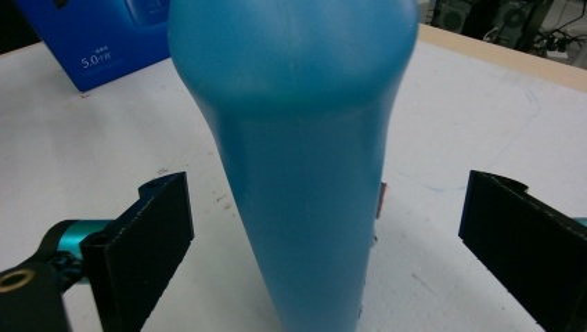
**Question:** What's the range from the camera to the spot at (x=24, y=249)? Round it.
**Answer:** About 21 cm.

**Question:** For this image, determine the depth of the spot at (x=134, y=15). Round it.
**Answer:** About 36 cm.

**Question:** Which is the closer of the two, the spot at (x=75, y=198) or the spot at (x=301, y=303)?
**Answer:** The spot at (x=301, y=303).

